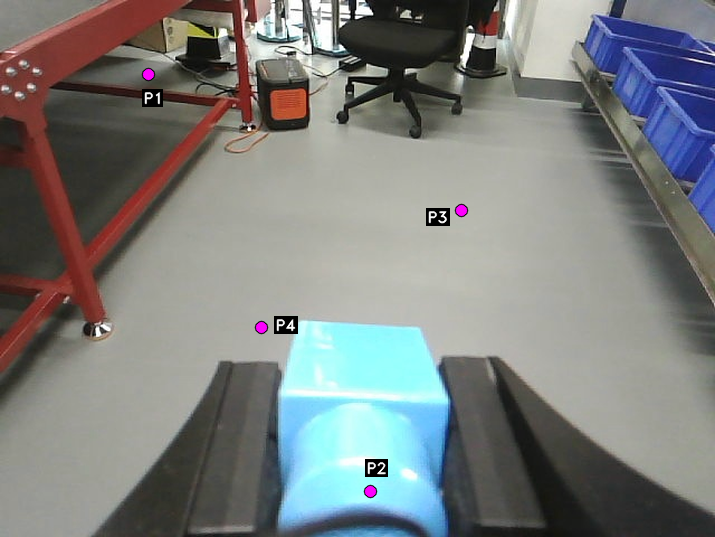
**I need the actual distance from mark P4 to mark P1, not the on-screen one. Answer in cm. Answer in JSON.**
{"value_cm": 206}

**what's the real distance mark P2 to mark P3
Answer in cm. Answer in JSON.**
{"value_cm": 209}

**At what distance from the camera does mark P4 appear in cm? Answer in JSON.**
{"value_cm": 160}

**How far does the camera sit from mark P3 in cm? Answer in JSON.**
{"value_cm": 213}

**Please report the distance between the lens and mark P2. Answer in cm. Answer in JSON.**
{"value_cm": 8}

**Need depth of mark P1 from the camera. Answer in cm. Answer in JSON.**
{"value_cm": 305}

